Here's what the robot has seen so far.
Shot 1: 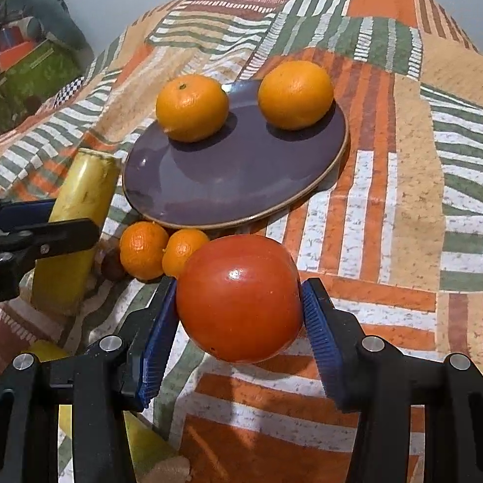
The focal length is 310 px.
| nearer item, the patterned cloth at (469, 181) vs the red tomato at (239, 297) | The red tomato |
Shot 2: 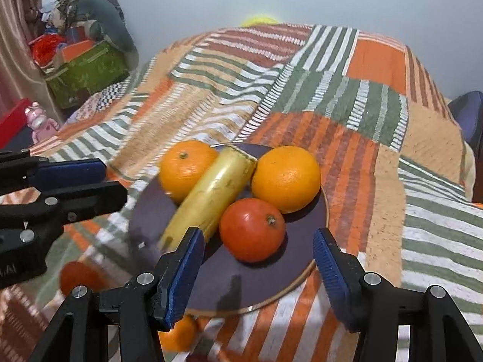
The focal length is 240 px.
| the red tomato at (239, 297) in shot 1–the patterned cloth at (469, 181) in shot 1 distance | 18.1 cm |
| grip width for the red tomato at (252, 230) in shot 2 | 4.7 cm |
